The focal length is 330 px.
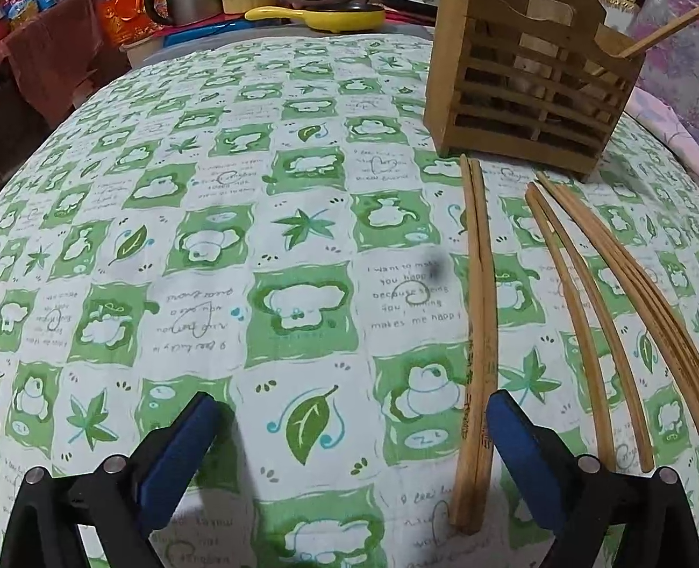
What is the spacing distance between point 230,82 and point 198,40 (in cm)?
44.4

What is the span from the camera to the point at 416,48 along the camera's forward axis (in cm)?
38.5

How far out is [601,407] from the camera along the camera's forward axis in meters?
0.110

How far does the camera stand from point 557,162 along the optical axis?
209 mm

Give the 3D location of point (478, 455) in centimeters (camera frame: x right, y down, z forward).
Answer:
(4.8, 6.3, 10.4)

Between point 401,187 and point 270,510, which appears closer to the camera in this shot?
point 270,510

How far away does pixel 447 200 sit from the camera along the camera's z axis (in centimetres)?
18.2

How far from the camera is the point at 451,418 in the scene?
11.3 cm

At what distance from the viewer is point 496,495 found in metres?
0.095

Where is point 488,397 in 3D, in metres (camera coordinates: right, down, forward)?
(0.055, 0.044, 0.117)

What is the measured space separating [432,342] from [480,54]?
170 mm

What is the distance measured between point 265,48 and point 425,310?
0.448 metres

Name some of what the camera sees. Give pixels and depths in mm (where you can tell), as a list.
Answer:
- yellow pan [318,16]
- slatted wooden utensil holder [528,76]: 159 mm
- tablecloth [188,236]: 157 mm

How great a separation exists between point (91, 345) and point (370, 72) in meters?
0.346

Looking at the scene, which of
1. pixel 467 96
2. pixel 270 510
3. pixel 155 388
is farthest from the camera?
pixel 467 96

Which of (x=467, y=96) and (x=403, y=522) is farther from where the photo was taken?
(x=467, y=96)

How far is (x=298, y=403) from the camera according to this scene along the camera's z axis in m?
0.114

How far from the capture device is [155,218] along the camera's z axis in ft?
0.540
